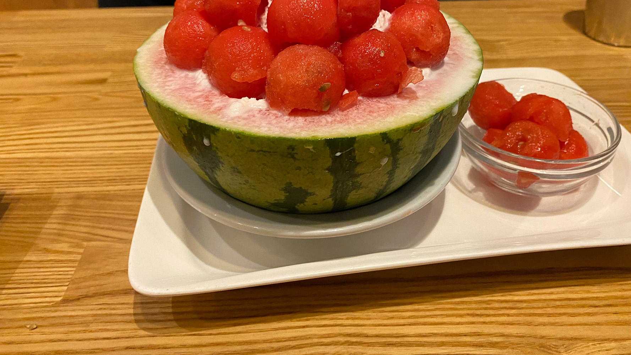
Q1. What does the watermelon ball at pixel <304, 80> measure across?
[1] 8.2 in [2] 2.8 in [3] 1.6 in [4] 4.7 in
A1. 3

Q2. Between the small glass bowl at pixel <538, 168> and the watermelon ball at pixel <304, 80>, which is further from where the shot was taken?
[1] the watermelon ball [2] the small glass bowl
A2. 2

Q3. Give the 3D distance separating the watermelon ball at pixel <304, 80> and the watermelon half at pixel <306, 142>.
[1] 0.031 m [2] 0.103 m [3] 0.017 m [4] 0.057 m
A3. 1

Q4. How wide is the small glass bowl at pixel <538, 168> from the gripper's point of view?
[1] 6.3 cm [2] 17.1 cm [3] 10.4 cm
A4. 3

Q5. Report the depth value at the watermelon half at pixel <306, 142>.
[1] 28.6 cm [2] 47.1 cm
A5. 1

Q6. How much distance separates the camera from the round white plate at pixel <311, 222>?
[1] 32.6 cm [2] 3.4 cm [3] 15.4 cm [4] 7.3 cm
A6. 1

